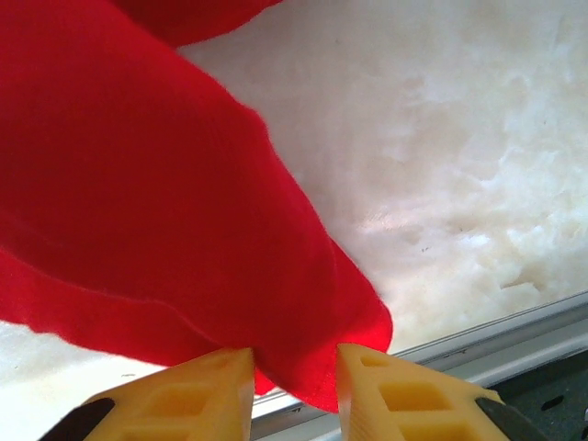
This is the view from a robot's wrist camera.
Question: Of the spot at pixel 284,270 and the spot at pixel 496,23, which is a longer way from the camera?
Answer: The spot at pixel 496,23.

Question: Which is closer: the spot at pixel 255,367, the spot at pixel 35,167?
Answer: The spot at pixel 35,167.

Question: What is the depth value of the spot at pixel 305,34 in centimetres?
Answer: 9.5 centimeters.

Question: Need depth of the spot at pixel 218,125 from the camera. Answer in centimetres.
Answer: 7.3 centimeters.

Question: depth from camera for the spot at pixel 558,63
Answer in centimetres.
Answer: 12.6 centimeters.

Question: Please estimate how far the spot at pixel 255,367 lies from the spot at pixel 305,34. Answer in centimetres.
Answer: 8.8 centimeters.

